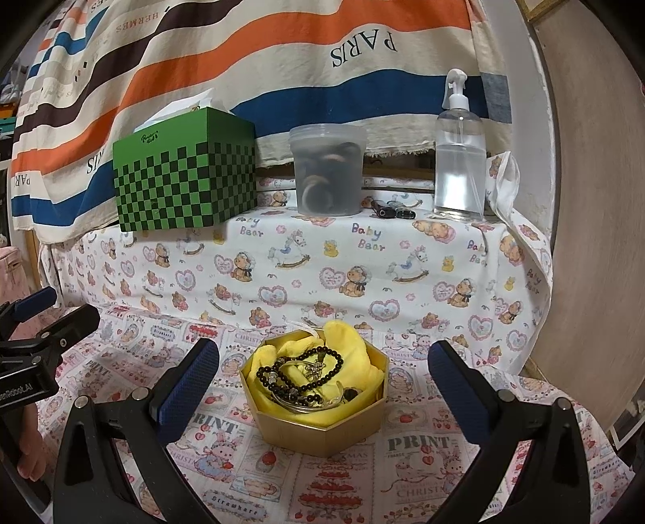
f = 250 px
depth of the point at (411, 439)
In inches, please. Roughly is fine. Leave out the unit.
6

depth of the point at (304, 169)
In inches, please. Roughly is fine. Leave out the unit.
10

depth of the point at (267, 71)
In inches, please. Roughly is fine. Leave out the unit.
10

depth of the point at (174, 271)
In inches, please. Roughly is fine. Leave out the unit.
12

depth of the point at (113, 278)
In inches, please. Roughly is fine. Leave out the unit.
13

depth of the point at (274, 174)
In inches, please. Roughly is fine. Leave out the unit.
14

